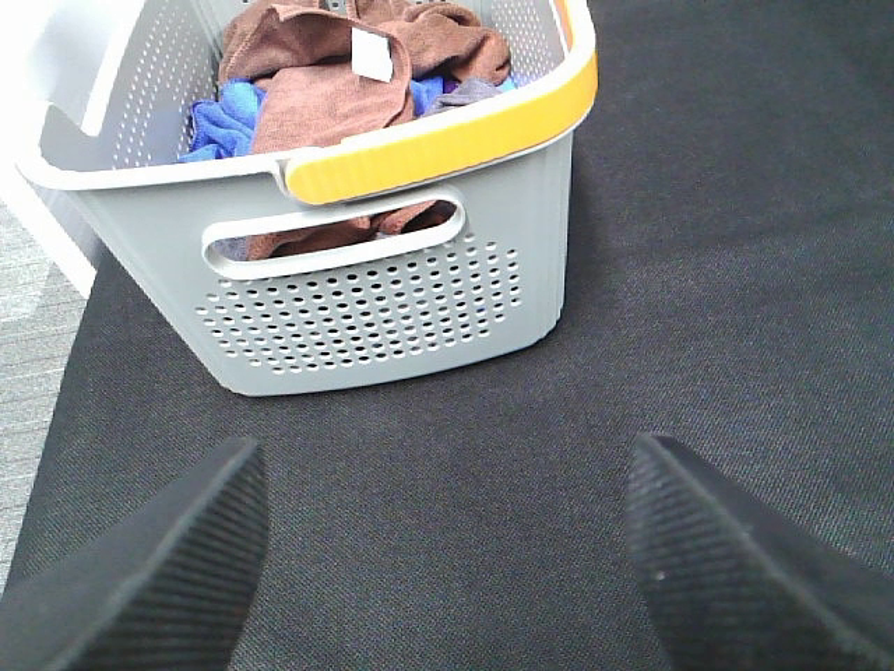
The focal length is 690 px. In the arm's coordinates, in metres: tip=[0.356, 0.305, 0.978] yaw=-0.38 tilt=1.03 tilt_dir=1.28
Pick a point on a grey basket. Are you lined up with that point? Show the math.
Grey basket: at (391, 308)
Going straight down, the gripper lands: below the image
Error right in the image ≈ -0.050 m
Error up in the image ≈ 0.178 m
Image right, in the arm's axes = (cos(yaw), sin(yaw)) = (cos(-0.38), sin(-0.38)) = (0.929, -0.371)
Image up, in the arm's axes = (-sin(yaw), cos(yaw)) = (0.371, 0.929)
Move = error right * image right + error up * image up = -0.050 * (0.929, -0.371) + 0.178 * (0.371, 0.929) = (0.020, 0.184) m
Target = tip + move = (0.356, 0.305) + (0.020, 0.184) = (0.376, 0.489) m
Length of the move = sqrt(0.020^2 + 0.184^2) = 0.185 m
Lined up (within 0.02 m)? 0.185 >= 0.02, so no
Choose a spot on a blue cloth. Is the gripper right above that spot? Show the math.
Blue cloth: at (222, 118)
Going straight down, the gripper lands: below the image
Error right in the image ≈ -0.178 m
Error up in the image ≈ 0.356 m
Image right, in the arm's axes = (cos(yaw), sin(yaw)) = (cos(-0.38), sin(-0.38)) = (0.929, -0.371)
Image up, in the arm's axes = (-sin(yaw), cos(yaw)) = (0.371, 0.929)
Move = error right * image right + error up * image up = -0.178 * (0.929, -0.371) + 0.356 * (0.371, 0.929) = (-0.033, 0.397) m
Target = tip + move = (0.356, 0.305) + (-0.033, 0.397) = (0.323, 0.702) m
Length of the move = sqrt((-0.033)^2 + 0.397^2) = 0.398 m
Lined up (within 0.02 m)? 0.398 >= 0.02, so no
